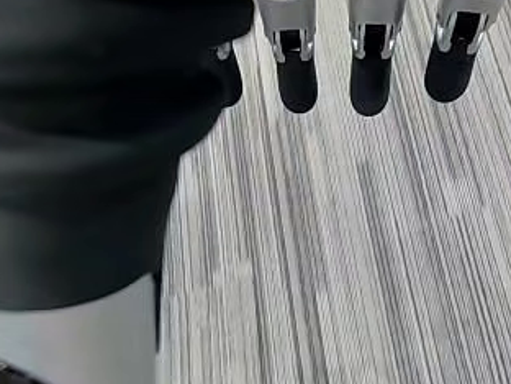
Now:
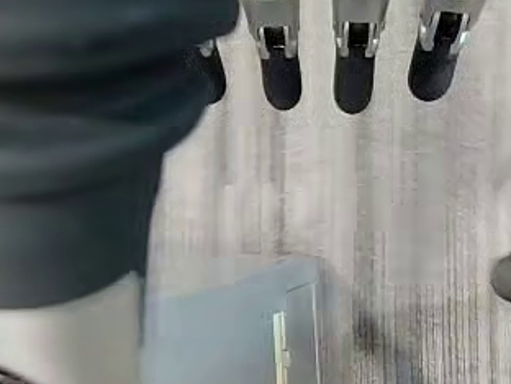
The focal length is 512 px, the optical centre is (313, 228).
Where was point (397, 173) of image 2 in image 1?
[440, 366]
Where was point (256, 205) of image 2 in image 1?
out of view
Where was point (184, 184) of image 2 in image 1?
out of view
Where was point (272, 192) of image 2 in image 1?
out of view
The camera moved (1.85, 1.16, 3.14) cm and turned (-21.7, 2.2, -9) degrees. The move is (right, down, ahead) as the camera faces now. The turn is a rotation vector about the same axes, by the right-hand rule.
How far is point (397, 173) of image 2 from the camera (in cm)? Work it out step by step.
Same point in image 1: (440, 366)
Lens distortion: small
With the camera's turn undone = (440, 366) rotated by (21.7, -2.2, 9) degrees = (408, 185)
Parallax in y = 185 - 173 = 12 px
Pixels from centre = 185 - 228 = -43 px
Depth = (focal length · move down - pixels from centre · move ahead) / parallax = (512 · 1.16 - (-43) · 3.14) / 12 = (593.92 - (-135.02)) / 12 = 728.94 / 12 = 60.7 cm
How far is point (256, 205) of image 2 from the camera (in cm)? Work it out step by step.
Same point in image 1: out of view, so can't triangulate
Depth ≈ 68.3 cm
